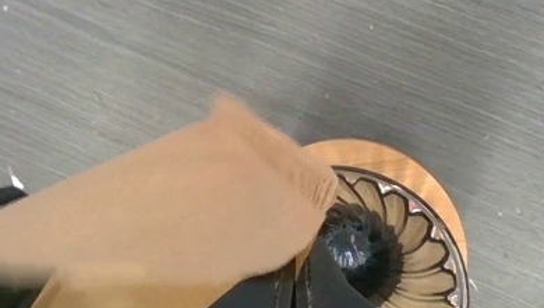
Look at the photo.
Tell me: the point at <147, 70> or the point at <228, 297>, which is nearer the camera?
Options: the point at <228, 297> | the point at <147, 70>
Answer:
the point at <228, 297>
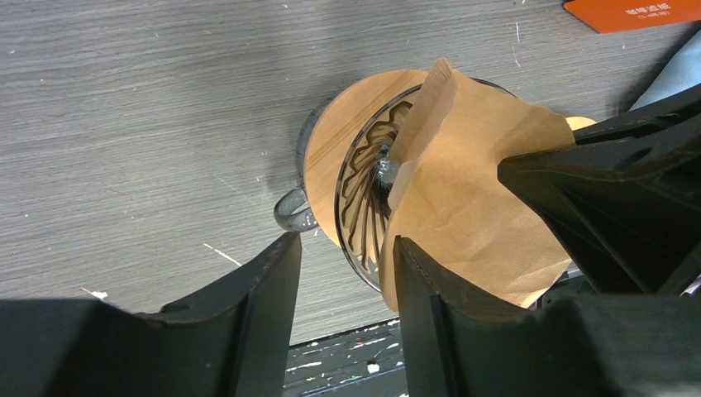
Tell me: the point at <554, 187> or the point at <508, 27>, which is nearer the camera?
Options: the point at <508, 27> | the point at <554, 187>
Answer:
the point at <554, 187>
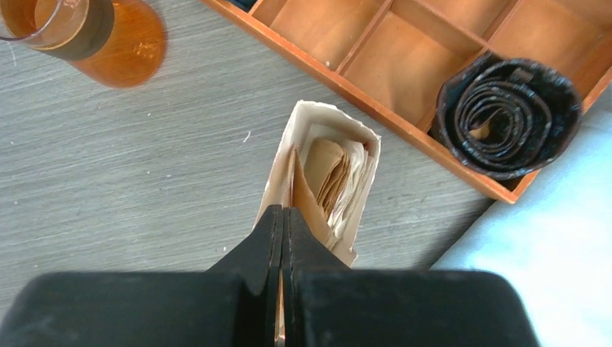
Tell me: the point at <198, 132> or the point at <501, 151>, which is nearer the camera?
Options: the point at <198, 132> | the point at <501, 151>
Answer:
the point at <501, 151>
